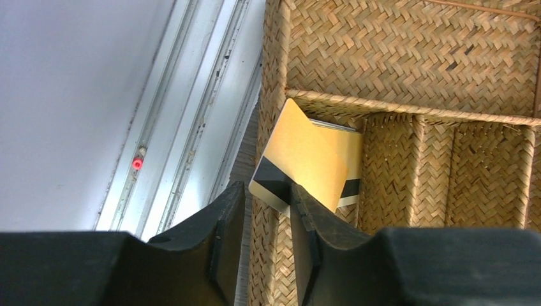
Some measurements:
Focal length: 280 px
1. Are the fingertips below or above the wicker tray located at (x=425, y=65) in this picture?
In the picture, the fingertips are below the wicker tray located at (x=425, y=65).
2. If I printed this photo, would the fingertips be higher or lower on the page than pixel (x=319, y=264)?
In the photo, the fingertips appear higher than pixel (x=319, y=264).
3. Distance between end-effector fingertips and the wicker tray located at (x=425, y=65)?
Around 16.4 centimetres, I'd say.
